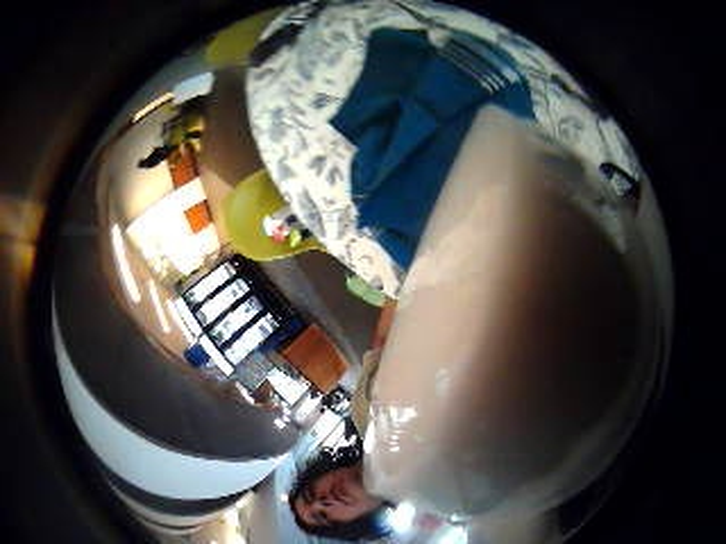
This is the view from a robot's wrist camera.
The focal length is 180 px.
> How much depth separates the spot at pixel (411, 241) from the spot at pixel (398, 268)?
About 10 centimeters.
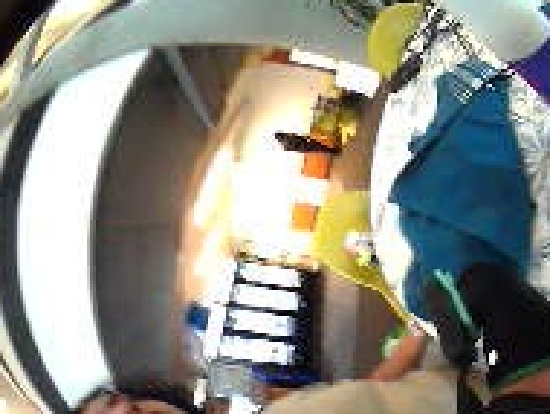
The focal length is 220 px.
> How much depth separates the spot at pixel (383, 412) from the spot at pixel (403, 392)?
About 3 centimeters.
